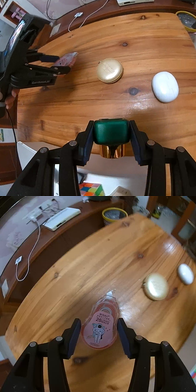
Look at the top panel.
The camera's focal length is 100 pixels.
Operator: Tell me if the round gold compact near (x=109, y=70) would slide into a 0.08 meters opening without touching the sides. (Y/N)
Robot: Y
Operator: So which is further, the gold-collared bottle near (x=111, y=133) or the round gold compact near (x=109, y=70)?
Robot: The round gold compact
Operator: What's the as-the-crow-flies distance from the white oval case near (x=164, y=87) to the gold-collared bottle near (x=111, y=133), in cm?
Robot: 12 centimeters
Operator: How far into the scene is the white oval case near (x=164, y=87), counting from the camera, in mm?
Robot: 152 millimeters
